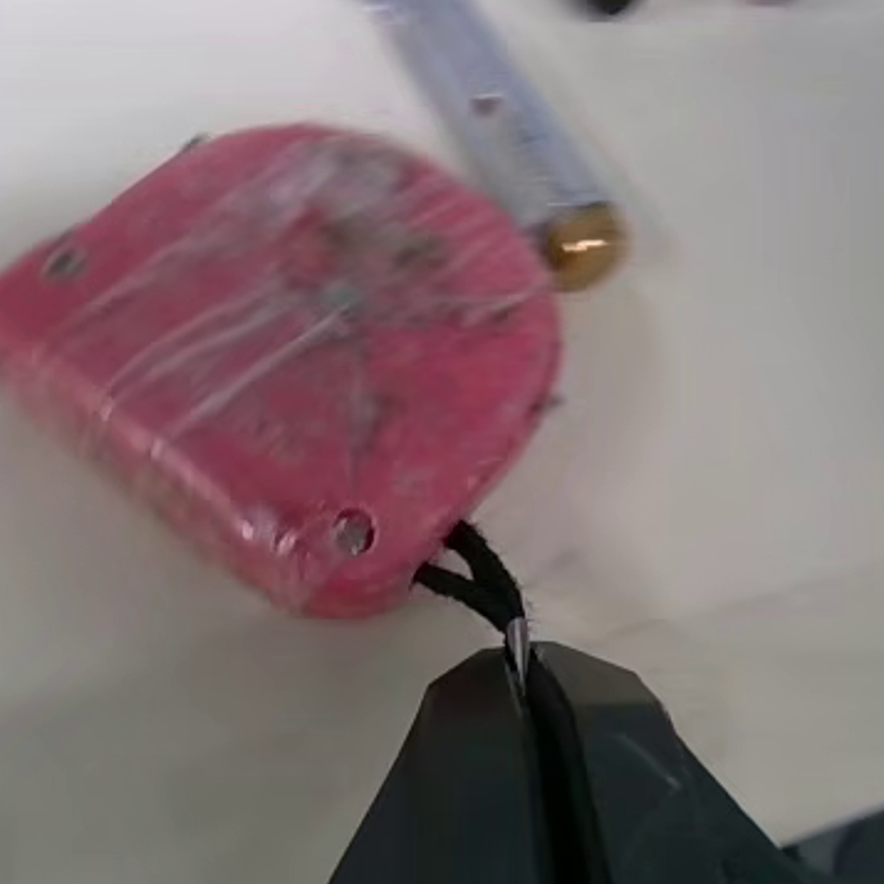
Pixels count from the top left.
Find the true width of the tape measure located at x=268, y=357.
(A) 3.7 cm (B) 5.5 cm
B
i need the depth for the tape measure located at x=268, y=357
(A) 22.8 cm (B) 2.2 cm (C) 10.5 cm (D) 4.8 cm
C
